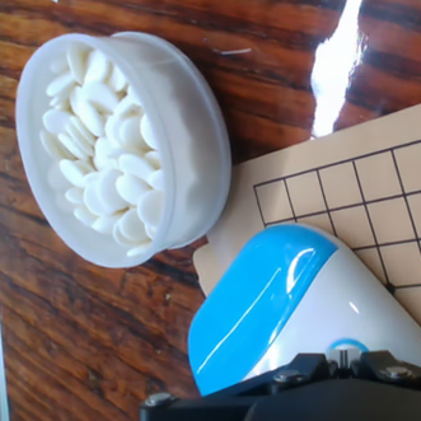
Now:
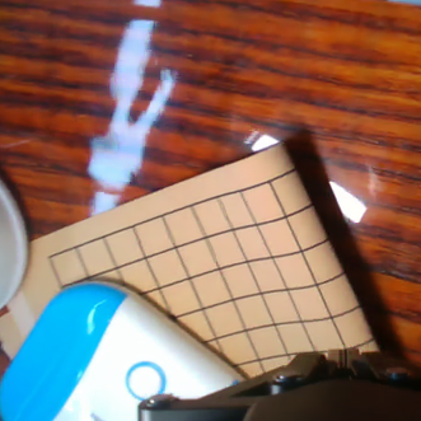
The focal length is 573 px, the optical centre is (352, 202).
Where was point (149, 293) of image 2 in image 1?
[364, 250]
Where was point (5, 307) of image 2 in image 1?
[205, 237]
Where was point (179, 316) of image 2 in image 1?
[399, 287]
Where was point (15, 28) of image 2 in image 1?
out of view
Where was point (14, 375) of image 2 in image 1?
[204, 317]
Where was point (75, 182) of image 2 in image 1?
[290, 95]
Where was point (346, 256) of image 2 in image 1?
out of view
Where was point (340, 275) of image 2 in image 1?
out of view
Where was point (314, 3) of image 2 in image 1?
out of view
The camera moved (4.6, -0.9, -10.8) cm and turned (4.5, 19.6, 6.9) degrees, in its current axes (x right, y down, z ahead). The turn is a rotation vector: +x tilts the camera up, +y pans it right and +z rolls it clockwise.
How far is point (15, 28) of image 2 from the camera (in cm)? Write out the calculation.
Match in image 1: out of view, so can't triangulate
Depth by eye ≈ 35.7 cm
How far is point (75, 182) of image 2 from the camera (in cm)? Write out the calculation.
Match in image 1: (290, 95)
Lens distortion: small
Corrected for the turn = (290, 95) rotated by (-4.5, -19.6, -6.9) degrees = (66, 154)
Shift in y = 154 - 182 = -28 px
Pixels from centre = 154 - 202 = -48 px
Depth = (focal length · move down - pixels from centre · move ahead) / shift = (573 · (-0.9) - (-48) · (-10.8)) / (-28) = (-515.7 - 518.4) / (-28) = -1034.1 / (-28) = 36.9 cm
